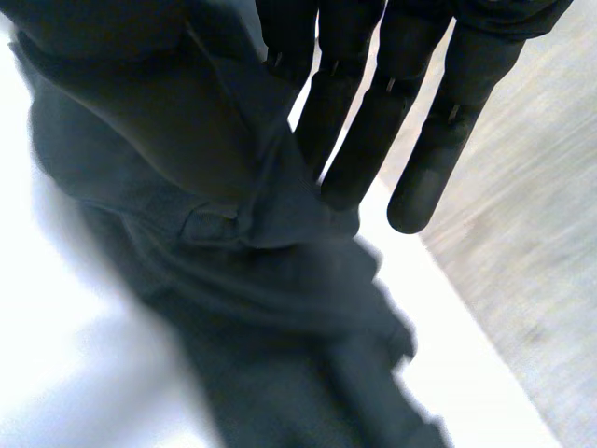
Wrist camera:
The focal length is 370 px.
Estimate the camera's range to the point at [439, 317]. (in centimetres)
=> ~53.9 centimetres
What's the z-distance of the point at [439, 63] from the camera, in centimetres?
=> ~70.7 centimetres
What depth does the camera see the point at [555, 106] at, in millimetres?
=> ~578 millimetres
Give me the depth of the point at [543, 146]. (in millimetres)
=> ~583 millimetres
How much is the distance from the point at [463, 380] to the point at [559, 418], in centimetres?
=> ~21.5 centimetres
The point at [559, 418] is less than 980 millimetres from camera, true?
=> yes
